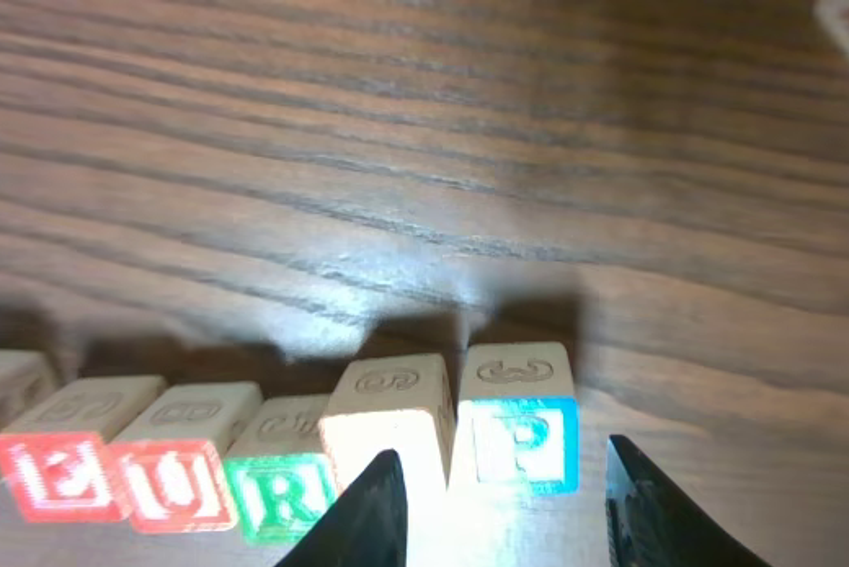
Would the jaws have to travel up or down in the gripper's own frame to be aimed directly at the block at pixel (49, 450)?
down
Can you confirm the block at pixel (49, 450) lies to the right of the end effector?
no
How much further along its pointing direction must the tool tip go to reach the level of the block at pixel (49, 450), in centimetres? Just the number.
3.9
